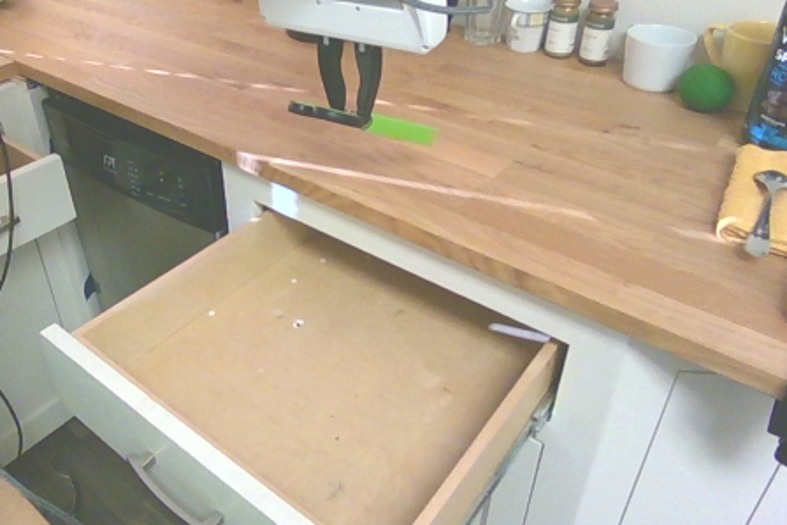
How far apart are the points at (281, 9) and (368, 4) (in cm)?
10.4
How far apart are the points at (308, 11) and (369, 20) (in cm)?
7.1
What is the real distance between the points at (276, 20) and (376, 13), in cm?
12.2
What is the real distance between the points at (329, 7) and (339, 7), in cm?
1.2
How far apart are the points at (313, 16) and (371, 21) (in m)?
0.067
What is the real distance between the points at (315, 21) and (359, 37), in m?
0.050
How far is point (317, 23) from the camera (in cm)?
68.6
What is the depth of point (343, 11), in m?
0.661
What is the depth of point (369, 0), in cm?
64.0
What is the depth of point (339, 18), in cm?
66.7
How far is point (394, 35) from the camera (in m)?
0.643
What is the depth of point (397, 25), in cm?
63.5
